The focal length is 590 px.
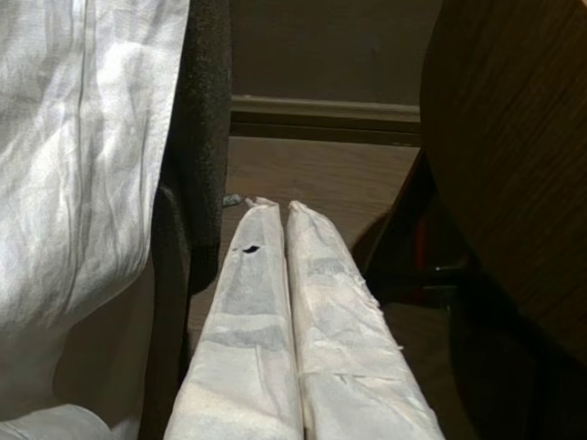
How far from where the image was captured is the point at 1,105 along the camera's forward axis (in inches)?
7.17

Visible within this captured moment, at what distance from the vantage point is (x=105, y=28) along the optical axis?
211 millimetres

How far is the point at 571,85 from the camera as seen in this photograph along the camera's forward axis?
249 millimetres

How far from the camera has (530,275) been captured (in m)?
0.33

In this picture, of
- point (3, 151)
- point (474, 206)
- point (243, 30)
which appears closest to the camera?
point (3, 151)

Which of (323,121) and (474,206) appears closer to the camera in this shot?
(474,206)

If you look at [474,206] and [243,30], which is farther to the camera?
[243,30]

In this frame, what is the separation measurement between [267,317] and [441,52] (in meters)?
0.31

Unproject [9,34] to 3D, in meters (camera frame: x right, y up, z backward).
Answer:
(-0.092, 0.060, -0.186)

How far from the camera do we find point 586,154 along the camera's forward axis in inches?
10.05

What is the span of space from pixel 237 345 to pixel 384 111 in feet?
2.72

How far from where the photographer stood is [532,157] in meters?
0.29

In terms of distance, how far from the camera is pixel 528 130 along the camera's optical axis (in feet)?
0.94

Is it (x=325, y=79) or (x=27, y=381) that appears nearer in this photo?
(x=27, y=381)

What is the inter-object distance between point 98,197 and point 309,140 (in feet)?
2.43

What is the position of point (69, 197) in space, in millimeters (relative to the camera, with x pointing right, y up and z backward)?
(-75, 8, -193)

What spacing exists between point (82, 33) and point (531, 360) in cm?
66.2

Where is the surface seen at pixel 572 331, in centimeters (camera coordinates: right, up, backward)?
(14.4, -5.9, -32.3)

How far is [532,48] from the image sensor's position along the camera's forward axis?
265 millimetres

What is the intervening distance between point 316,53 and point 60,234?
655 mm

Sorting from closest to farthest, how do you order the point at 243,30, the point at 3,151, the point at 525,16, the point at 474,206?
1. the point at 3,151
2. the point at 525,16
3. the point at 474,206
4. the point at 243,30

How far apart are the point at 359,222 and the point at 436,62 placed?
1.706 feet

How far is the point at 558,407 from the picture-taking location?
2.133 ft
